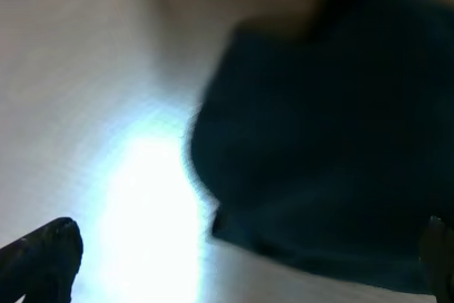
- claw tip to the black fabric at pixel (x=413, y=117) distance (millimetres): 137
